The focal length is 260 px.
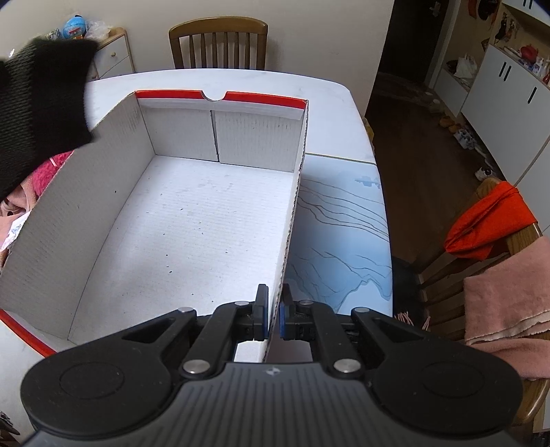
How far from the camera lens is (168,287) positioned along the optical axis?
200 mm

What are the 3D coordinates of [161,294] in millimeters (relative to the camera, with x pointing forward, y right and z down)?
(196, -99, 40)

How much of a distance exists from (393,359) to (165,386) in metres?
0.056

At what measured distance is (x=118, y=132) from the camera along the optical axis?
203 millimetres

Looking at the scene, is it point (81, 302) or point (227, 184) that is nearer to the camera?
point (81, 302)

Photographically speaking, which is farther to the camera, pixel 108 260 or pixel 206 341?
pixel 108 260

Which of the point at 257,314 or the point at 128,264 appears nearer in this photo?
the point at 257,314

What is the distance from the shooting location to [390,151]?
1663 mm

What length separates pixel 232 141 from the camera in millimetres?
253

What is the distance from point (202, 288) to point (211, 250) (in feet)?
0.120

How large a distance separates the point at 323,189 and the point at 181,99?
7.53 inches

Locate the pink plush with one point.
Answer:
(45, 171)

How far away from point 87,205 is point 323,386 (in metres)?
0.243

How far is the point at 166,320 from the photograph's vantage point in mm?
83

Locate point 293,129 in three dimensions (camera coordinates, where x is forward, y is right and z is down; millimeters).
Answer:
(232, 15, -117)

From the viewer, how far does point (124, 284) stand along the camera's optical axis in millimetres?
196

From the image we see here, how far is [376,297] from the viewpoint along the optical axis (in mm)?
223

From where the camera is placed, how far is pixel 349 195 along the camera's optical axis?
0.965 ft

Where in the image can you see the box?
(193, 220)
